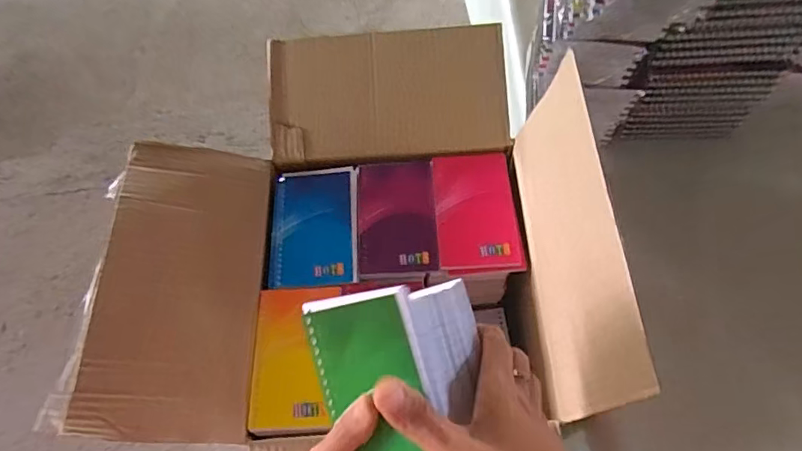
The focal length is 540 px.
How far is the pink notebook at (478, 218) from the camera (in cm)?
58.1
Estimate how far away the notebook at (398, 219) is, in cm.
57.5
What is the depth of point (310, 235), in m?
0.56
